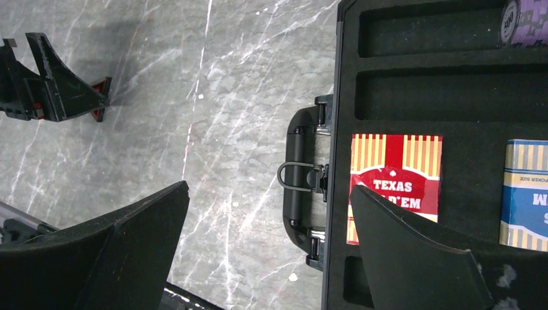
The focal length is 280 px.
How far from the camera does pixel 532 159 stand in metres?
0.18

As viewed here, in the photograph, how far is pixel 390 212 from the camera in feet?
0.33

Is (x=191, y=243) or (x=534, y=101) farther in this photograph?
(x=191, y=243)

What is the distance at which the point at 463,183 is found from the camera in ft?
0.68

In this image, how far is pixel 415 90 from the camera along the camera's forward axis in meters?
0.24

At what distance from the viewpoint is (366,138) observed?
0.22 metres

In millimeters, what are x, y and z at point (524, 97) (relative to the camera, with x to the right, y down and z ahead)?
(186, -42, 210)

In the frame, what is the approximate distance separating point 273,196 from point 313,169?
0.218ft

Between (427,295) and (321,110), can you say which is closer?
(427,295)

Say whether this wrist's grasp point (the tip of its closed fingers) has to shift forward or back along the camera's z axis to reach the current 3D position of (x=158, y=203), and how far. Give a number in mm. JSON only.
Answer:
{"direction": "back", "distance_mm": 36}

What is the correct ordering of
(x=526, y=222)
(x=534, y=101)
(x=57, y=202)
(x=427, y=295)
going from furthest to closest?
(x=57, y=202) → (x=534, y=101) → (x=526, y=222) → (x=427, y=295)

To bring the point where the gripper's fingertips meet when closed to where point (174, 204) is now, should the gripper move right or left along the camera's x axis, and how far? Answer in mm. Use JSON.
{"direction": "left", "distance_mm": 43}

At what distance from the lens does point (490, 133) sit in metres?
0.20

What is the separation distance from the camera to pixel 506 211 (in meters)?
0.19

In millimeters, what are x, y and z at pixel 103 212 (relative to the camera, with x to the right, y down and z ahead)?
(-271, 91, 427)

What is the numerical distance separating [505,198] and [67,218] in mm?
579

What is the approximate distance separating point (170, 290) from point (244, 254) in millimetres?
132

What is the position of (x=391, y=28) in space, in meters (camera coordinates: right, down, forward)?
(0.099, -0.111, 0.245)

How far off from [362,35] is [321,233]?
0.586ft

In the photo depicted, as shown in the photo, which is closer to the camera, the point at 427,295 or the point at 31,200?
the point at 427,295

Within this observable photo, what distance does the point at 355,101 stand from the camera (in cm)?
23.7

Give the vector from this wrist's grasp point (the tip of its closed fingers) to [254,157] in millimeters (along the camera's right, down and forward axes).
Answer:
(-23, -14, 180)

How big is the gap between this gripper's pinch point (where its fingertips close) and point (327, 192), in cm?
10.7

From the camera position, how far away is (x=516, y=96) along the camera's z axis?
21.2 cm

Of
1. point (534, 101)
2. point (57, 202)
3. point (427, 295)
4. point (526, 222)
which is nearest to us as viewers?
point (427, 295)

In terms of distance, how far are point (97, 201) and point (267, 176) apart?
0.29 metres

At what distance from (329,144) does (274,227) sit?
11.4 cm
